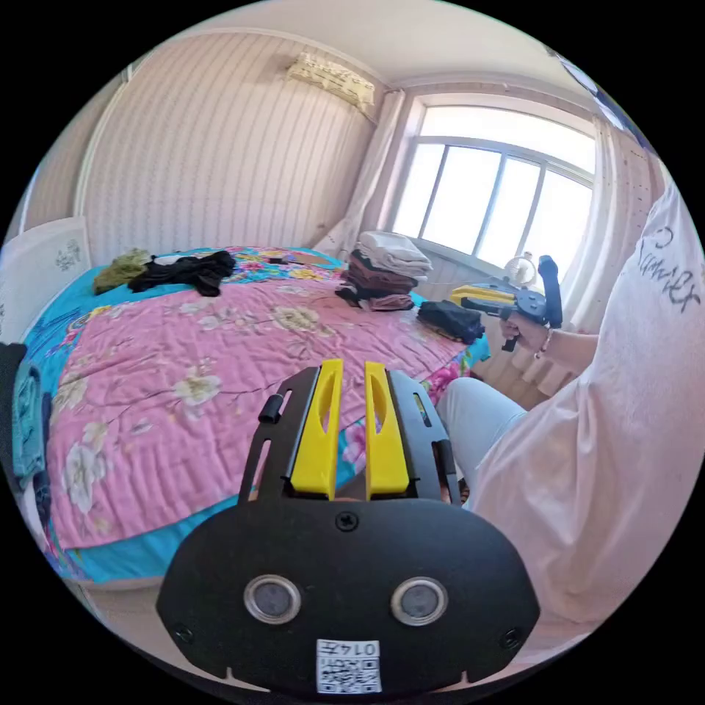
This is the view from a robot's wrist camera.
From the viewpoint of this photo, the spot at pixel (464, 217) is 5.9 ft away.
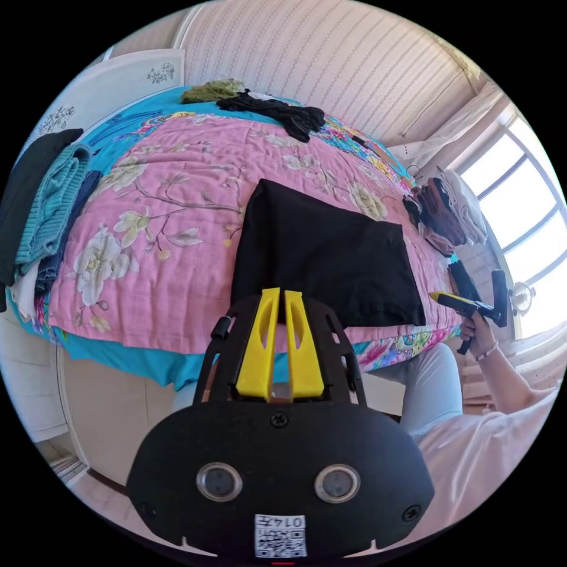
From the viewpoint of this photo, the spot at pixel (260, 222) is 1.0 ft away.
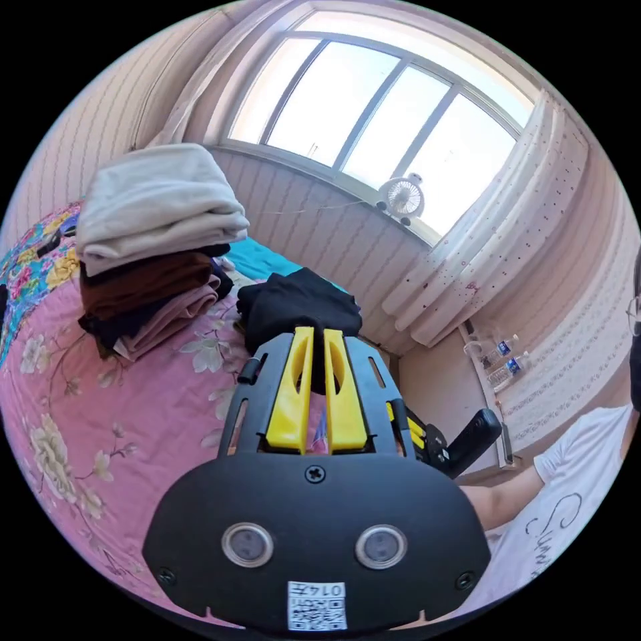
From the viewpoint of this photo, the spot at pixel (328, 195) is 3.8 ft away.
